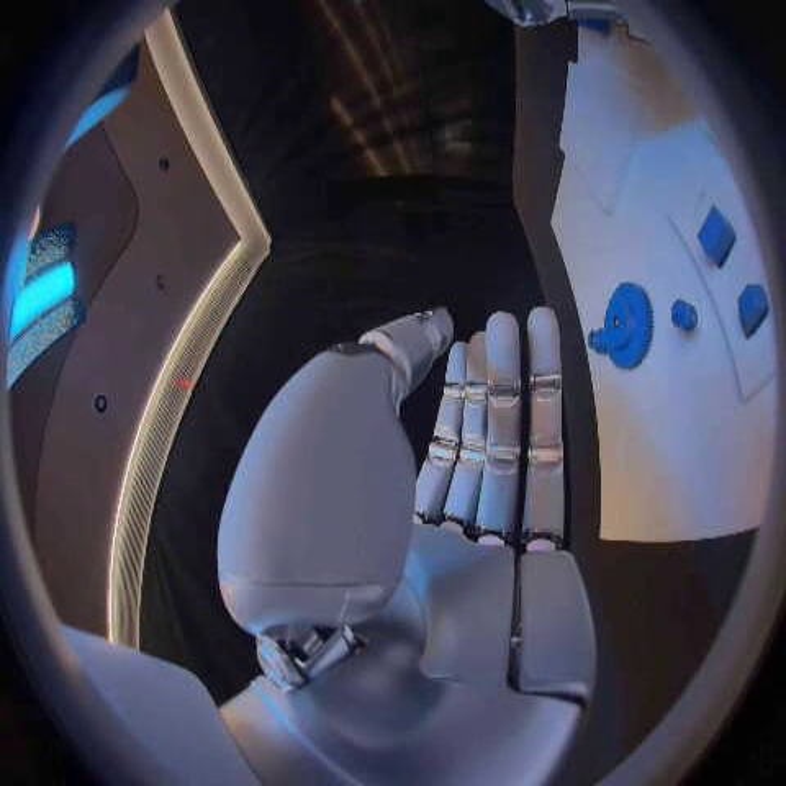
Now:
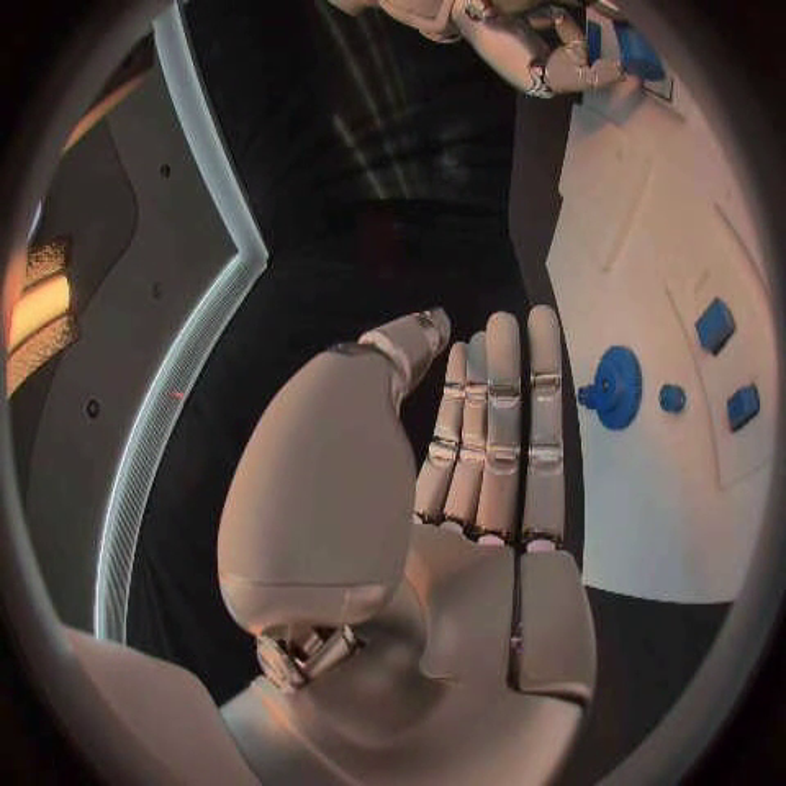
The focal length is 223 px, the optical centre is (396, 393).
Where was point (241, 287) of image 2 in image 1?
[245, 274]
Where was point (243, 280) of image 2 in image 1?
[246, 266]
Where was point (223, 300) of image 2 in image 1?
[227, 288]
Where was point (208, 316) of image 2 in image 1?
[213, 305]
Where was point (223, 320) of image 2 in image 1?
[228, 307]
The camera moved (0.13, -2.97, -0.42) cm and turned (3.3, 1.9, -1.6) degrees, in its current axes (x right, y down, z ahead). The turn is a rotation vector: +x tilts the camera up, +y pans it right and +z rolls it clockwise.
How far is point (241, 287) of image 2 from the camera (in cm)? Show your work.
Same point in image 1: (245, 274)
Lens distortion: too large to triangulate
Depth by eye ≈ 127.1 cm
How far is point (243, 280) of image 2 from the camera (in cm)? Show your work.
Same point in image 1: (246, 266)
Lens distortion: too large to triangulate
Depth by eye ≈ 127.6 cm
